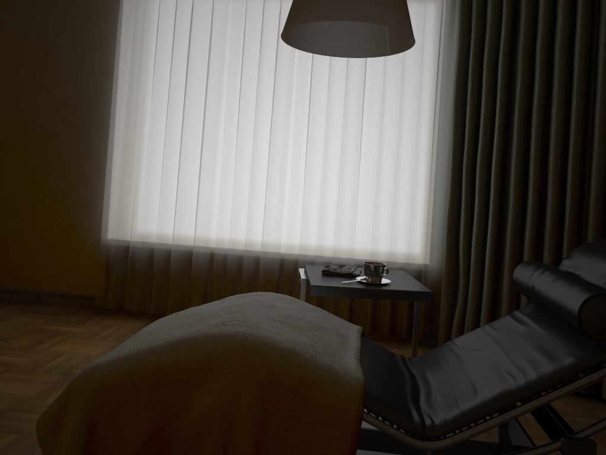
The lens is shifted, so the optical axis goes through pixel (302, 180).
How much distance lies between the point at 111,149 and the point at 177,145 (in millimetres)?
431

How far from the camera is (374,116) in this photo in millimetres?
3191

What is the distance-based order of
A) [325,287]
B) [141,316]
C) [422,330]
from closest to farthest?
1. [325,287]
2. [422,330]
3. [141,316]

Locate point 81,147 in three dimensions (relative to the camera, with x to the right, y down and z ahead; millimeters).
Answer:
(-1463, -215, 3459)

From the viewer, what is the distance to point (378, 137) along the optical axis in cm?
318

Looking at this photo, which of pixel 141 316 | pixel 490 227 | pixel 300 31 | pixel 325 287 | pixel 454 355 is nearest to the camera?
pixel 454 355

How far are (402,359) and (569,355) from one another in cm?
60

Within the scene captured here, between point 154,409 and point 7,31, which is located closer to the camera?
point 154,409

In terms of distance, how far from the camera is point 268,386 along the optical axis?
4.45 ft

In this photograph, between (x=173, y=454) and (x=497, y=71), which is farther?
(x=497, y=71)

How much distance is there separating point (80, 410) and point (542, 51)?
2519 mm

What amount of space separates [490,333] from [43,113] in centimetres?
308

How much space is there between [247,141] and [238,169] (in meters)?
0.18

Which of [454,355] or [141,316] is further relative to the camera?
[141,316]

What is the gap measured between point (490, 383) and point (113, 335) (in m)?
2.20

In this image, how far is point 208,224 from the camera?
3264mm

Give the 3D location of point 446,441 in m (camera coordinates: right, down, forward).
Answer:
(0.37, 0.67, 1.33)

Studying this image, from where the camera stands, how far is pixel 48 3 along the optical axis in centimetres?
350

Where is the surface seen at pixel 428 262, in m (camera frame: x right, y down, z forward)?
(0.74, 0.49, 3.11)

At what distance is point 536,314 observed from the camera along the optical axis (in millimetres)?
1726

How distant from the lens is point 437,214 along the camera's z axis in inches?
123

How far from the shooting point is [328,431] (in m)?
1.33

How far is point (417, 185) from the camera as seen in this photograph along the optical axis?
313 centimetres
